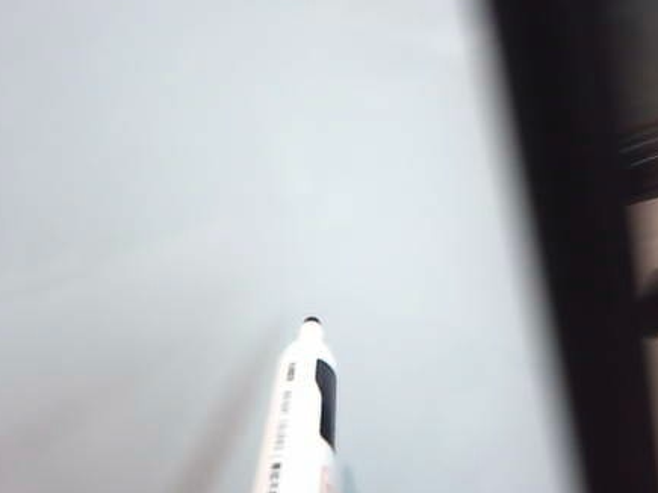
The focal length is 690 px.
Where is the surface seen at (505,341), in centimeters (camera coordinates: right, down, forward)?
(6.2, 3.3, 24.0)

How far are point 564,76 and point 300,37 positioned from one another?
78 mm

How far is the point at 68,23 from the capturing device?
198 mm

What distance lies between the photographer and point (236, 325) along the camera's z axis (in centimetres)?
23.5

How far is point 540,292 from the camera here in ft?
0.767

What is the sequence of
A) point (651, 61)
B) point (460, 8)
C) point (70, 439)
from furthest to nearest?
point (651, 61) → point (70, 439) → point (460, 8)

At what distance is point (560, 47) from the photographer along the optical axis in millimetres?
200

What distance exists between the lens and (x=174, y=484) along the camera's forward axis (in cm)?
25.8

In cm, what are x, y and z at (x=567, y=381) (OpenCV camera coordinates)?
(8.7, 4.9, 24.7)

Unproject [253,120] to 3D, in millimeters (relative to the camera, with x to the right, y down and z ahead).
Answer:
(-23, -38, 209)

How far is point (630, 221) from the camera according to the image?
0.695 feet

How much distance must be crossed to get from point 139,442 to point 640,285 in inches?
7.18

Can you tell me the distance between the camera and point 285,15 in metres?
0.199

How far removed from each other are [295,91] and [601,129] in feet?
0.297

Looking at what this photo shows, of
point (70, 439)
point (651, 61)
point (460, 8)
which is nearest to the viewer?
point (460, 8)

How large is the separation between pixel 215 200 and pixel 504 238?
95mm

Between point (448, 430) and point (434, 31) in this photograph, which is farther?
point (448, 430)

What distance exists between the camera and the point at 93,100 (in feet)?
0.676

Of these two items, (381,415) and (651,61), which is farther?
(651,61)

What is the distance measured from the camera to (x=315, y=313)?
23.4 centimetres

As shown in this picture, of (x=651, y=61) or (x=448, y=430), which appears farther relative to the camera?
(x=651, y=61)

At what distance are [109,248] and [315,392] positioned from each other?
0.363 ft

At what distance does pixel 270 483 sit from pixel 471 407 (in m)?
0.149
